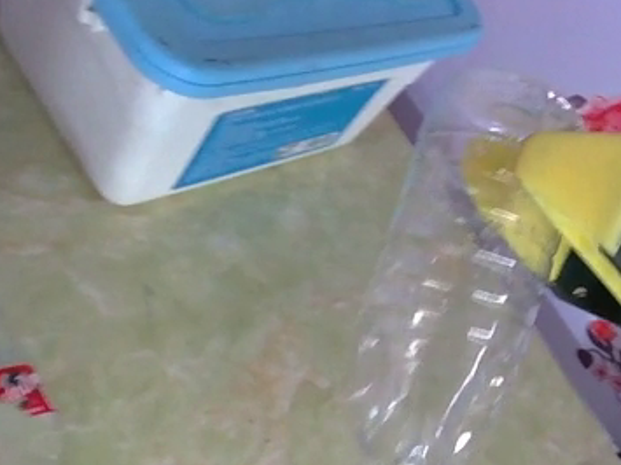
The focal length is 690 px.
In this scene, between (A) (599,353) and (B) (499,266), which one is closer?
(B) (499,266)

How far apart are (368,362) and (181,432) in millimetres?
302

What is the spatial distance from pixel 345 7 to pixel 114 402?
0.316 m

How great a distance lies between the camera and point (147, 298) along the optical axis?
1.687 ft

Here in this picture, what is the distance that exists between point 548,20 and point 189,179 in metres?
0.391

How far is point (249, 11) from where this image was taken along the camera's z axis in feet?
1.483

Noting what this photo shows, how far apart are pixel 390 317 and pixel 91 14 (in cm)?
29.5

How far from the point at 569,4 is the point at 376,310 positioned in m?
0.565

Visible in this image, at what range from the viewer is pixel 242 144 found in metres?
0.545

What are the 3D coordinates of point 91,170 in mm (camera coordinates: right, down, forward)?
(-160, -44, 532)

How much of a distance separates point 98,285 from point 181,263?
0.067 m

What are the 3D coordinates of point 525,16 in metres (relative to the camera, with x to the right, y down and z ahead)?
(0.218, -0.217, 0.699)

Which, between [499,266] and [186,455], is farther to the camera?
[186,455]

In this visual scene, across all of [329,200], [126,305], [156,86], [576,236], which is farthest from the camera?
[329,200]

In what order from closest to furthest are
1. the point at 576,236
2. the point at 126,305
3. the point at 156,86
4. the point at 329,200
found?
the point at 576,236, the point at 156,86, the point at 126,305, the point at 329,200

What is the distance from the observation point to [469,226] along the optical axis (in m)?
0.203

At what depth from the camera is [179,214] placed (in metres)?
0.568

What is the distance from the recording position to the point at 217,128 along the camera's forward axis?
1.638ft

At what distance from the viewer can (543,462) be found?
0.606 m

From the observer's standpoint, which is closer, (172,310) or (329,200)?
(172,310)

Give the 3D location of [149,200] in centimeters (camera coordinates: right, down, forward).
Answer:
(-12.3, -2.4, 55.1)

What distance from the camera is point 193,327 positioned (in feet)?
1.699

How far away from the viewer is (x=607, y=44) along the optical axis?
2.117 ft
